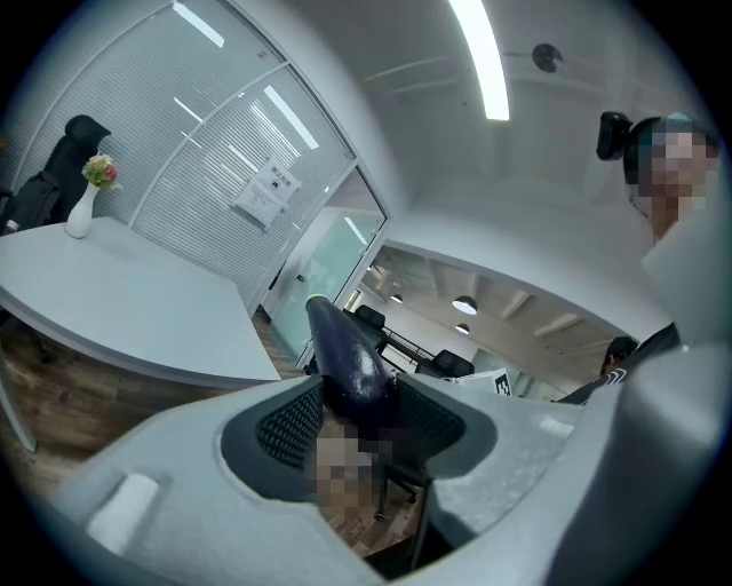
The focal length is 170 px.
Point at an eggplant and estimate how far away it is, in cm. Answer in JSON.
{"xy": [345, 354], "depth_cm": 8.7}
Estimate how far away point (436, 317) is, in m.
6.264
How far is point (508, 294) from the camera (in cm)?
435.9
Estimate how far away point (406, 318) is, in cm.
676.1
